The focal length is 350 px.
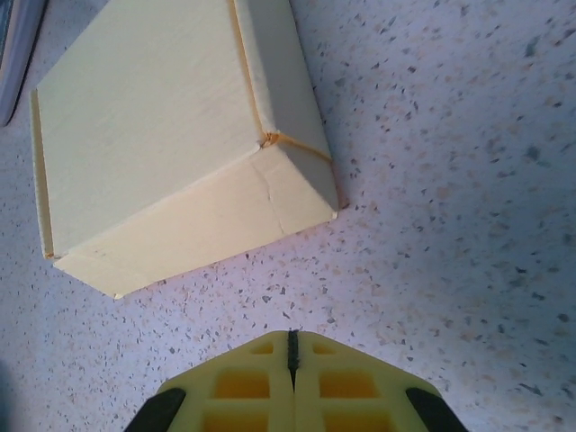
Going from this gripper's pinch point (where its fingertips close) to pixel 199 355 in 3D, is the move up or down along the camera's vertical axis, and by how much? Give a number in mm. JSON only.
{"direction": "down", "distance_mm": 33}

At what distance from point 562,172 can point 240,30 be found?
10.6 centimetres

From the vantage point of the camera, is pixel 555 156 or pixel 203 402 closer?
pixel 203 402

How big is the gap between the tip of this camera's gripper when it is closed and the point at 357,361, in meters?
0.03

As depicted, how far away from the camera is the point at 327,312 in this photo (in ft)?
0.45

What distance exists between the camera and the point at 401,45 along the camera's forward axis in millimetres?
126

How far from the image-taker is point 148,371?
0.20m

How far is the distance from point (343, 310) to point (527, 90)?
0.09 meters

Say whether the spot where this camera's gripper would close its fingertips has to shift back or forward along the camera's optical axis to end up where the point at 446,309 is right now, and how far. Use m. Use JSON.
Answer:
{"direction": "forward", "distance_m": 0.021}

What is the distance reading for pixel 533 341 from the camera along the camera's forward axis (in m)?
0.10

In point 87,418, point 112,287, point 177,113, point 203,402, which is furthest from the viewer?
point 87,418

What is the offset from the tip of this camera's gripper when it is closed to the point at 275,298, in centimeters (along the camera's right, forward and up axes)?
(-0.7, 5.8, 0.1)

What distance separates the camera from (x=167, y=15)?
0.13 meters

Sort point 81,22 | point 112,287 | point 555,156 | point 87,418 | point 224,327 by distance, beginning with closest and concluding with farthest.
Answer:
point 555,156, point 224,327, point 112,287, point 87,418, point 81,22

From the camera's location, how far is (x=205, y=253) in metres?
0.16

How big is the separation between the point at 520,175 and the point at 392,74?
2.19 inches

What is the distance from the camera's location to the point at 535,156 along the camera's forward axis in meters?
0.10

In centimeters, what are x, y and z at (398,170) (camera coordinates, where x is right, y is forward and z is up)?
(3.9, 12.5, 1.7)

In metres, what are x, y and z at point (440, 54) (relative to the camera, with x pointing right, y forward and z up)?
(0.051, 0.118, 0.056)

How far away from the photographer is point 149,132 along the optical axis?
0.14m

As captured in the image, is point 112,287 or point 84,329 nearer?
point 112,287

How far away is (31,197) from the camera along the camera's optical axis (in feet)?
0.97

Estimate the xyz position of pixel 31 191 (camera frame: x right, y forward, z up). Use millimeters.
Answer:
(-218, 295, 24)

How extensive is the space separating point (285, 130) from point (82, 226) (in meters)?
0.11

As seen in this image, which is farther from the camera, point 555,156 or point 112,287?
point 112,287

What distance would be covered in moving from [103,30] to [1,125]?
245 millimetres

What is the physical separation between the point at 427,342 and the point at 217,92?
0.11 meters
